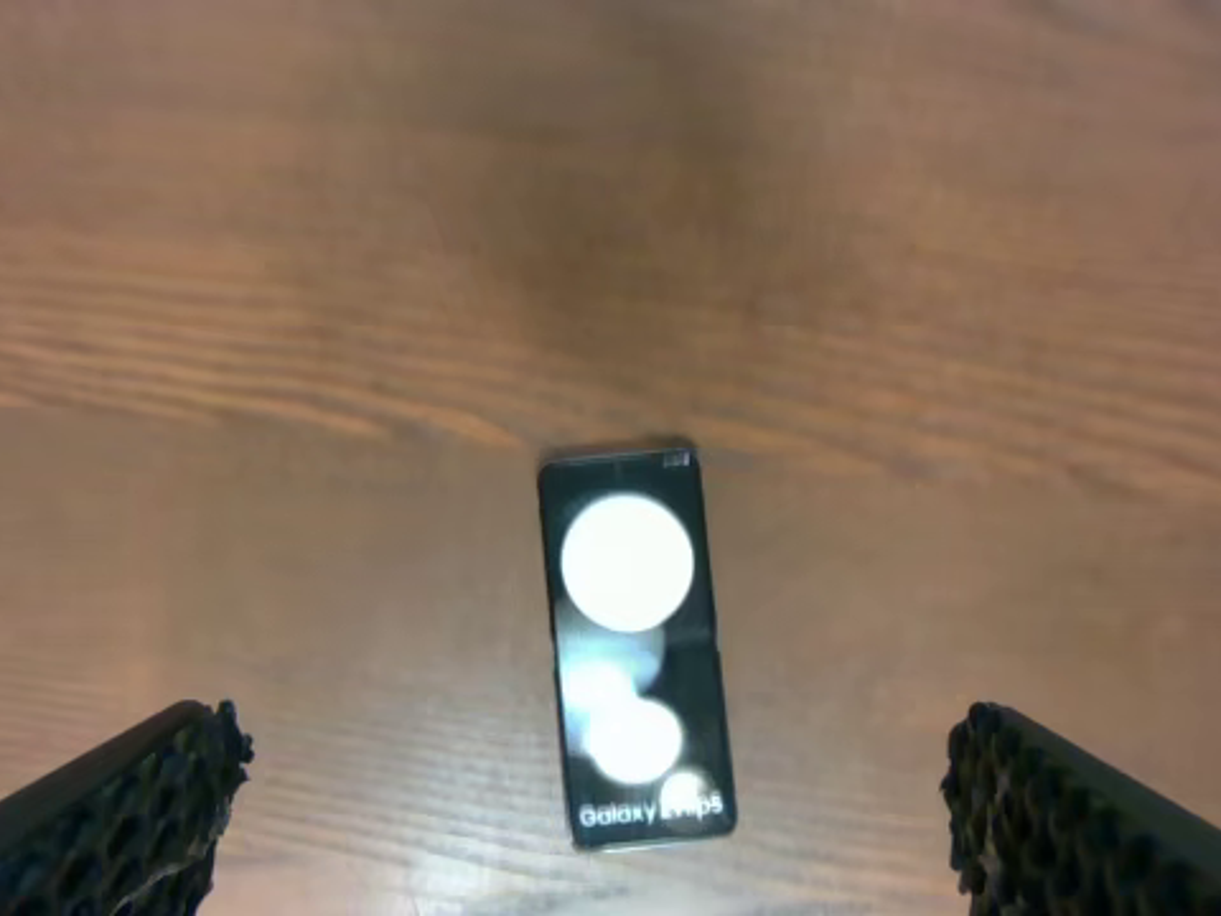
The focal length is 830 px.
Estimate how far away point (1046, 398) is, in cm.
36.6
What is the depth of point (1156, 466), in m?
0.363
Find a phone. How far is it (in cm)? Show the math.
Location: (649, 784)
Endpoints: (614, 454), (655, 844)
Span in the image = √((655 - 614)² + (844 - 454)²) = 392 px
Physical span ≈ 16.1 cm
Distance = focal length × physical span / span in the image = 830 × 16.1 / 392 = 34.1 cm
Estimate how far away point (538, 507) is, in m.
0.356
